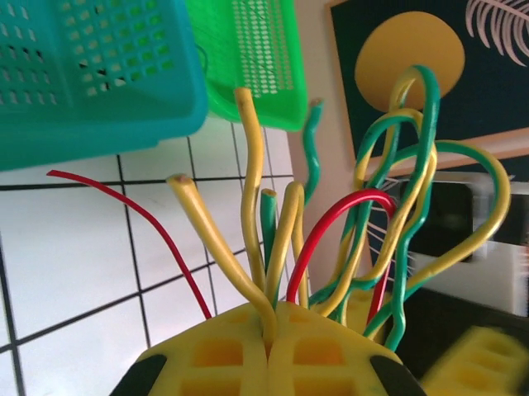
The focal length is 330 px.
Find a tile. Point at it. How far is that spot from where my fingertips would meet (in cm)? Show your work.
Where the fingertips would meet: at (267, 318), depth ≈ 9.4 cm
Tile: at (64, 235), depth ≈ 24.1 cm
Forward = object depth - fingertip depth = 24.1 - 9.4 = 14.7 cm
Right of the fingertips ≈ -14.9 cm
Down from the fingertips ≈ -0.8 cm
Total distance = √(forward² + right² + down²) = √(14.7² + (-14.9)² + (-0.8)²) = 20.9 cm
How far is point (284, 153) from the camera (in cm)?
61.5
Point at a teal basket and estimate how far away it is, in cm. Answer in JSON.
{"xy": [102, 77], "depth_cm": 24.9}
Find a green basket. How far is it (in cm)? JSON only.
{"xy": [246, 39], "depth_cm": 47.5}
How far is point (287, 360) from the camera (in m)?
0.062
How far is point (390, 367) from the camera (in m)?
0.060
